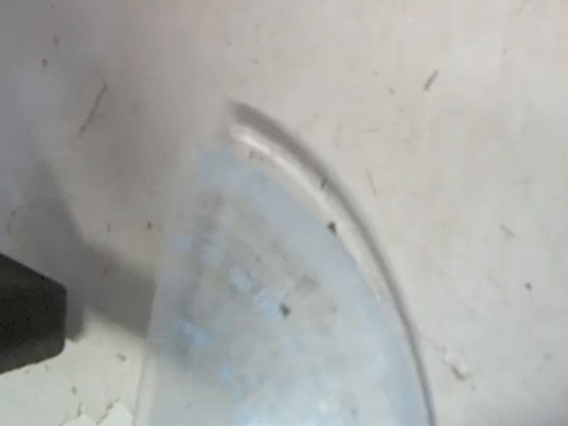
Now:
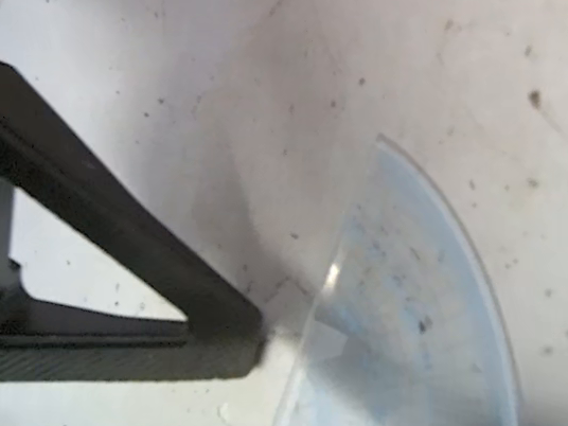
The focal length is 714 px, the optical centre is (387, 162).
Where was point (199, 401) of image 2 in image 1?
out of view
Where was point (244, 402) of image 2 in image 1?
out of view
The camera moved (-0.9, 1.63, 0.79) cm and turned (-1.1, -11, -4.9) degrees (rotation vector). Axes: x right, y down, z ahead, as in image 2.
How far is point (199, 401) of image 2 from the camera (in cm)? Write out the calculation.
Match in image 1: out of view, so can't triangulate
Depth by eye ≈ 16.7 cm
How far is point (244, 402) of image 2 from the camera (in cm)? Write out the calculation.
Match in image 1: out of view, so can't triangulate
Depth by eye ≈ 15.4 cm
